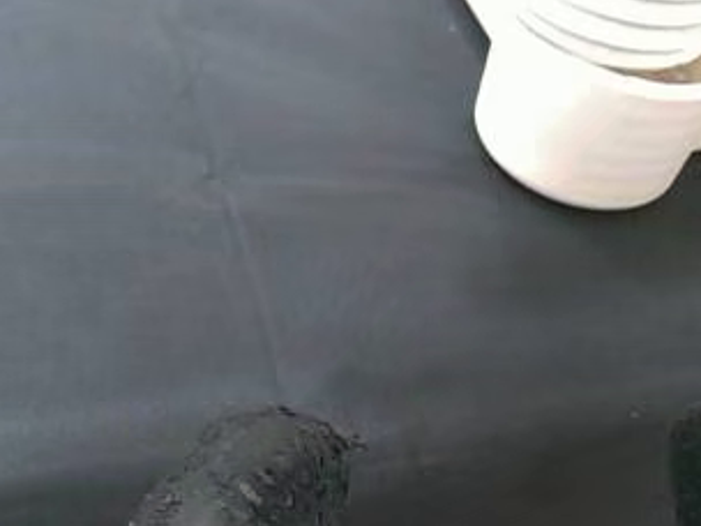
**Can you tell me whether the spot at pixel column 38, row 490 or the spot at pixel column 261, row 264 is closer to the camera?**
spot at pixel column 38, row 490

**Is the spot at pixel column 637, row 58 set back farther from the camera than the spot at pixel column 409, row 130? (yes/no)**
No.

**what depth is the spot at pixel column 656, row 347 at
Give it in centimetres.**
20.7

**Find the distance between the spot at pixel column 323, row 181 and the camera. Give it in centimetres.**
22.5

**Checking: how far is the spot at pixel column 538, row 215 from my camera right now, in centimetres?**
22.8

**From the spot at pixel column 637, row 58, how far is the spot at pixel column 538, row 215, in centimetres?**
4.3

